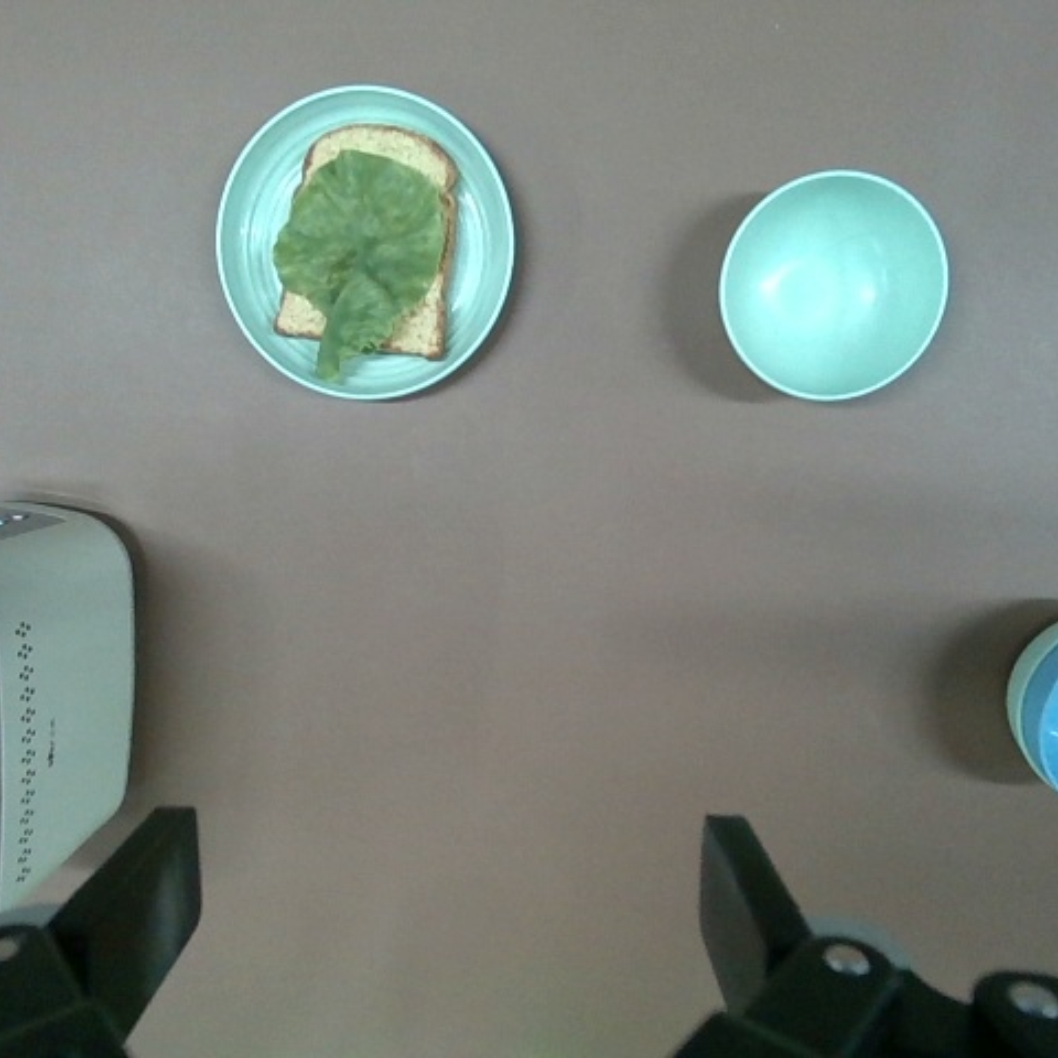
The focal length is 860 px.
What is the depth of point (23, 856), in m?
0.523
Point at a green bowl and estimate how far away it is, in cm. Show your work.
Location: (834, 285)
Endpoints: (833, 170), (833, 400)
Span in pixels = 400 - 170 = 230 px
Actual span ≈ 13.6 cm
Distance = focal length · actual span / span in pixels = 860 · 13.6 / 230 = 50.9 cm
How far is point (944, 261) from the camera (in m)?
0.504
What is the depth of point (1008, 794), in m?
0.613
